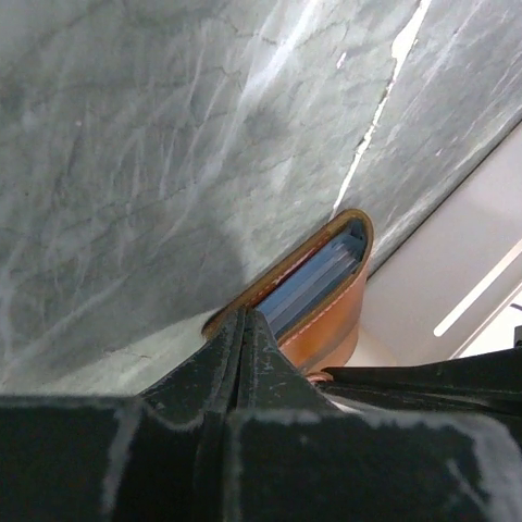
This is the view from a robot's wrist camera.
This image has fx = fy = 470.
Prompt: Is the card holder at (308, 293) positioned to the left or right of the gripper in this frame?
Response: right

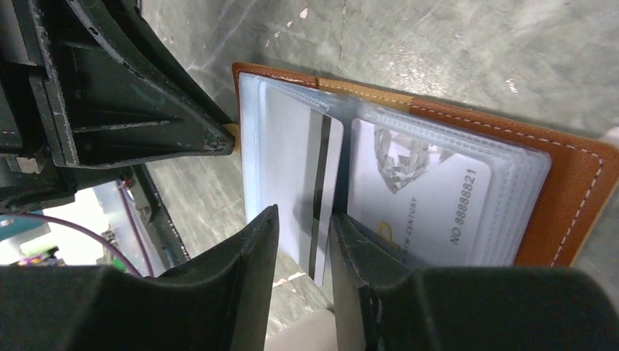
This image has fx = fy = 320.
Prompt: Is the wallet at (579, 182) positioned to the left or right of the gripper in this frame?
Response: right

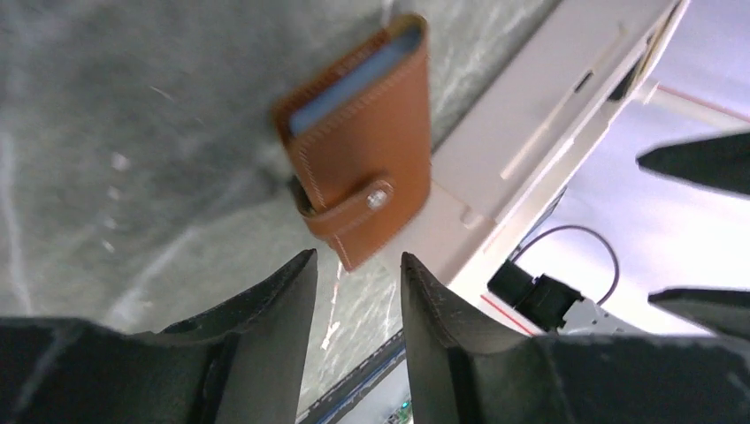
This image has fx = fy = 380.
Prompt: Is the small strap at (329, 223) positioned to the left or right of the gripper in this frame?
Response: left

